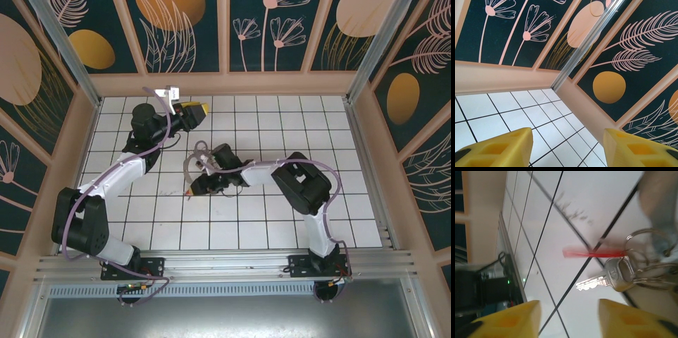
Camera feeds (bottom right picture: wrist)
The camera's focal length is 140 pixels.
From this vantage point, how far off is the keys near x=608, y=277? Reply in plain English. -> The camera is separated from the keys near x=608, y=277 by 10.9 cm.
Where does the keys near x=608, y=277 sit laterally compared with the fingertips? Reply in plain English. -> The left/right gap between the gripper fingers and the keys near x=608, y=277 measures 3.1 cm right.
How much should the hand move up or down, in its own frame, to line up with the keys near x=608, y=277? Reply in plain English. -> In gripper coordinates, the vertical delta from the gripper's pointing axis to the keys near x=608, y=277 is 0.8 cm up.
